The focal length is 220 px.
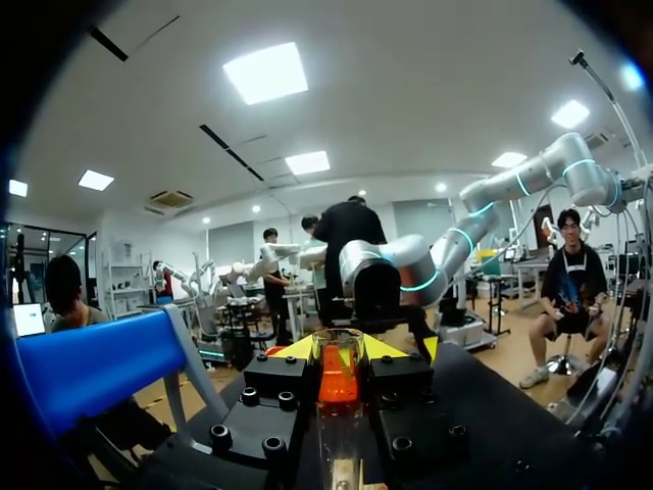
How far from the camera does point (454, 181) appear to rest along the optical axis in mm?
3939

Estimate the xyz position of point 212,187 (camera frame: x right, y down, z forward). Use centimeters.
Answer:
(-213.4, -117.3, 314.6)

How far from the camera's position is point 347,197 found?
4.670 m

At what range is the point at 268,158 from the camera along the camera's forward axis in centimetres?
270.1

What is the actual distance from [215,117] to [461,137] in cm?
312.6

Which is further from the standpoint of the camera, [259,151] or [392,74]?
[259,151]

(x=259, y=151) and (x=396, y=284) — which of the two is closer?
(x=396, y=284)

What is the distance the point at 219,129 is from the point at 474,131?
3.216 meters

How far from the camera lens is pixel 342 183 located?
380.4 centimetres

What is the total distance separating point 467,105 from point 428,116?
0.536 m

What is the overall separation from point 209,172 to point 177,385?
3262 mm

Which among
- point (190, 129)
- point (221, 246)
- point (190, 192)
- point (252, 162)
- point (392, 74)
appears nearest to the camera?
point (392, 74)

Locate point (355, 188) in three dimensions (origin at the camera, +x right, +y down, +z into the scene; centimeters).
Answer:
(36.3, -133.3, 414.0)

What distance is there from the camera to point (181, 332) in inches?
7.85

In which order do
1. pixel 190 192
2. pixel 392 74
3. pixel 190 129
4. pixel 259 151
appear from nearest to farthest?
pixel 392 74, pixel 190 129, pixel 259 151, pixel 190 192

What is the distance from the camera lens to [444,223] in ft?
17.113

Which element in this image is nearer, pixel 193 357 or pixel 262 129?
pixel 193 357

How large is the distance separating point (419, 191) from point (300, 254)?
12.418ft

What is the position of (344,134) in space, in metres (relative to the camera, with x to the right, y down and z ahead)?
(0.088, -1.501, 2.381)

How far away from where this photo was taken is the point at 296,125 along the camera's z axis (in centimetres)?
206.7

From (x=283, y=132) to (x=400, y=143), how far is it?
63.12 inches

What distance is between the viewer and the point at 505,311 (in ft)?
8.637

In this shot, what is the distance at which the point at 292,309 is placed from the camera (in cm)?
280.8
